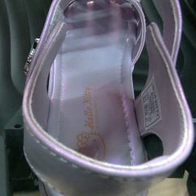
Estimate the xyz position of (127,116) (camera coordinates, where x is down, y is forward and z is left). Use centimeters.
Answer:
(1.0, 9.6, -1.5)

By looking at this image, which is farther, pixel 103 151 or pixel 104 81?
pixel 104 81

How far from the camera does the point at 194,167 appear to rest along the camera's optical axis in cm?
7.4

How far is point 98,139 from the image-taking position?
8.7cm

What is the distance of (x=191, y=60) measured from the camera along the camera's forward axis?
215 millimetres

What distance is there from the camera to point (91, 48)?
127mm

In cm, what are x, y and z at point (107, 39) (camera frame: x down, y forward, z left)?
(-4.3, 13.4, -0.7)

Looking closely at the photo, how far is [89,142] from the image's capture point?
0.09 meters

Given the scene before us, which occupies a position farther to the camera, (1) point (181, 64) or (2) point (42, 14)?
(1) point (181, 64)

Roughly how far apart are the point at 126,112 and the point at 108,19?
8.6 centimetres

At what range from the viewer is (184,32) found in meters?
0.23

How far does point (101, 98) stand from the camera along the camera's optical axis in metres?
0.10

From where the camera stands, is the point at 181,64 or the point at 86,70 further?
the point at 181,64

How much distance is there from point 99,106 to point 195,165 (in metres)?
0.05

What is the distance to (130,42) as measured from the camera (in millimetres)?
134

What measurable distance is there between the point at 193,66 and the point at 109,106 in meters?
0.16
